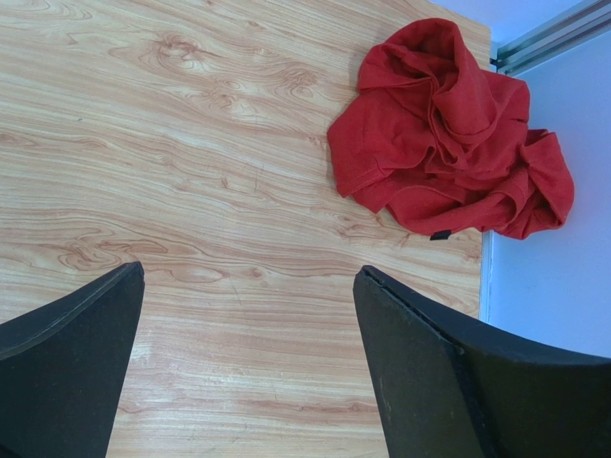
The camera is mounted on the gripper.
### What does the cloth measure across?
Approximately 26 cm.

### Tell me the distance between the camera and the cloth.
Approximately 39 cm.

